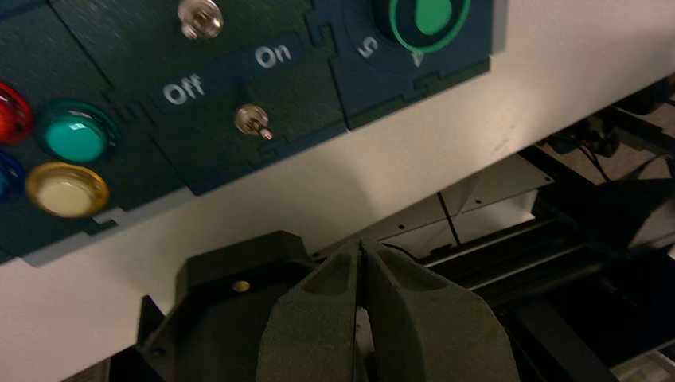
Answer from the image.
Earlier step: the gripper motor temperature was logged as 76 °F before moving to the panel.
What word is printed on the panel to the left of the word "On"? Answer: Off
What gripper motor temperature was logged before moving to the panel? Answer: The logged gripper motor temperature was 76 °F.
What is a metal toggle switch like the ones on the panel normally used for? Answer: Turning something on or off
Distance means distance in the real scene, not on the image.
Point [437, 344] and point [536, 130]: distance? Answer: Straight-line distance, point [437, 344] to point [536, 130]: 39.7 cm.
farther from camera: the bottom switch at [251, 121] than point [555, 356]? Answer yes or no. Answer: no
Is the separation between point [437, 344] and the camera under 3 cm? Answer yes or no. Answer: no
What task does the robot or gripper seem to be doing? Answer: Operating controls on a panel
Check: point [109, 362] nearer than 30 cm to camera? Answer yes or no. Answer: no
